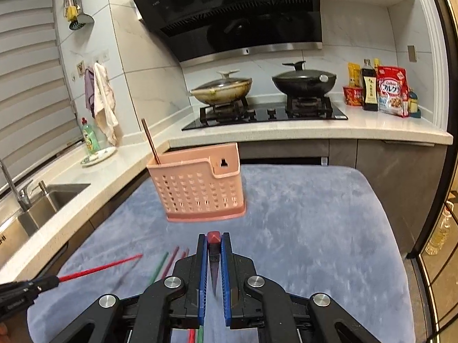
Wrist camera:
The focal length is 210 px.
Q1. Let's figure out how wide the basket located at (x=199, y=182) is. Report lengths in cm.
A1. 18.2 cm

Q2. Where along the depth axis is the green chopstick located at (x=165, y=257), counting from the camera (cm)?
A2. 38.8 cm

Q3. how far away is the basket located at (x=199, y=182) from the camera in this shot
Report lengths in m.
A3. 0.414 m

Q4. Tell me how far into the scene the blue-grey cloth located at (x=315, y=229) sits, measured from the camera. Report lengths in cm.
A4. 36.9 cm

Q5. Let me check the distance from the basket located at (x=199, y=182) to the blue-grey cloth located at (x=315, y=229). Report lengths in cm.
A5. 24.5 cm

